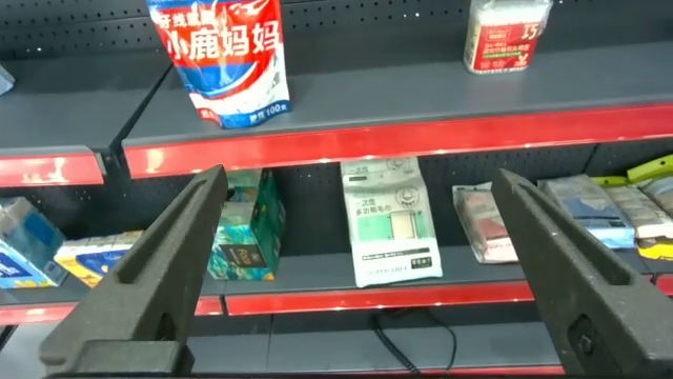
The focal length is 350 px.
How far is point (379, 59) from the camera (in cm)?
51.0
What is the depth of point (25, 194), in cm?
87.0
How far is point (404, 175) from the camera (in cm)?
73.5
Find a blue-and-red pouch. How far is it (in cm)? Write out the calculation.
Location: (224, 58)
Opposite edges: (176, 66), (284, 55)
Apparent size = √((284 − 176)² + (66 − 55)²) = 109 px
True size ≈ 12.5 cm
Depth = focal length × true size ÷ apparent size = 350 × 12.5 ÷ 109 = 40.1 cm
